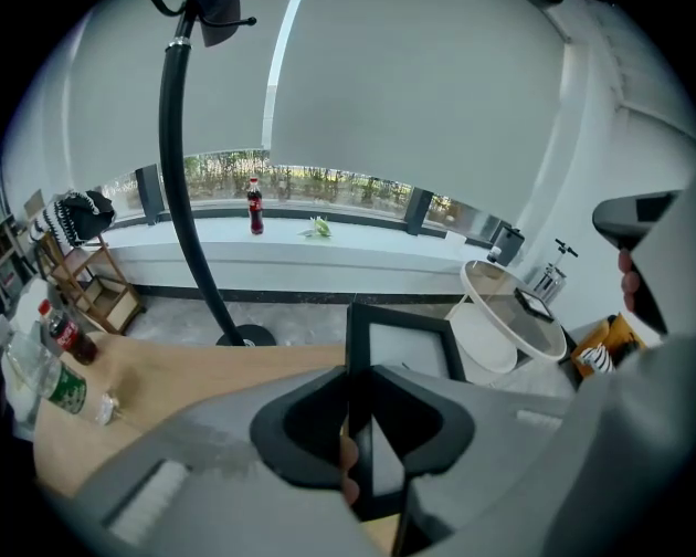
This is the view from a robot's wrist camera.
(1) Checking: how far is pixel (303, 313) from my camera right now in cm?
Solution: 86.6 centimeters.
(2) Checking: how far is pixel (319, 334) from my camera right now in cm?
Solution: 78.8 centimeters.
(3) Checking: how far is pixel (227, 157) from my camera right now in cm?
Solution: 66.3 centimeters.
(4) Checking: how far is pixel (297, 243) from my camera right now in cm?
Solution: 66.6 centimeters.
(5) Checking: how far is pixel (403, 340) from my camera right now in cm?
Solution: 13.0 centimeters.
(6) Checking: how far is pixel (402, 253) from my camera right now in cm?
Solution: 75.9 centimeters.
